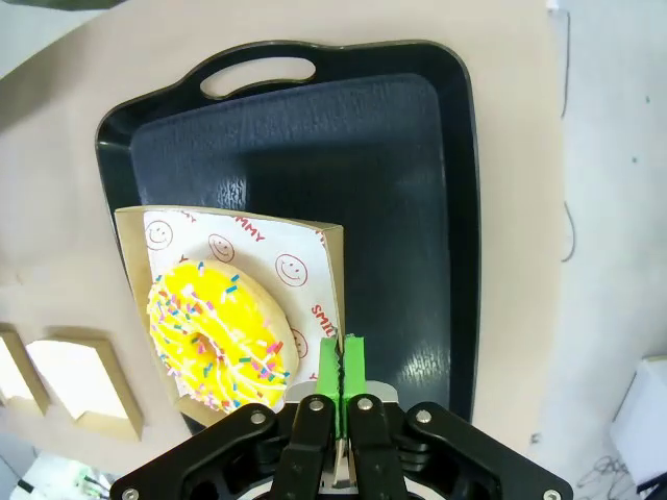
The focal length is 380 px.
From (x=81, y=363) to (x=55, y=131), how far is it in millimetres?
271

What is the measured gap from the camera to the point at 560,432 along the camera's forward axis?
4.681 ft

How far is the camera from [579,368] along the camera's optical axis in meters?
1.284

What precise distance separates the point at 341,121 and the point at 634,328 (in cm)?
162.9

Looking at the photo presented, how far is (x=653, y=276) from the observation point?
1.123 m

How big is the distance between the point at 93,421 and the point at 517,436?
53.5cm

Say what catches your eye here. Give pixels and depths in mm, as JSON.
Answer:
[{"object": "yellow donut", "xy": [217, 334], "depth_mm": 171}, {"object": "cardboard box", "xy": [301, 261], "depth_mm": 158}]

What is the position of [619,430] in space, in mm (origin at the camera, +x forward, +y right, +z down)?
(1349, 1427, 861)

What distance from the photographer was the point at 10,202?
12.37 inches

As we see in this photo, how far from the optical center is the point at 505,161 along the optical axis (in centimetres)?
25.4

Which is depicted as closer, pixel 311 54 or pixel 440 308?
pixel 311 54

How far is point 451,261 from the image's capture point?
279mm

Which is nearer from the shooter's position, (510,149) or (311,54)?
(311,54)

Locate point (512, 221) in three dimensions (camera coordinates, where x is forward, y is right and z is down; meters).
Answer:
(0.269, 0.138, -0.029)

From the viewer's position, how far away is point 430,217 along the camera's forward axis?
27.1 cm

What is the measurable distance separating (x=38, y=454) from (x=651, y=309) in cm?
220.2

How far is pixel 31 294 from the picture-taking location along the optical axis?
0.356m

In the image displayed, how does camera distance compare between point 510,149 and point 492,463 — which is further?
point 510,149
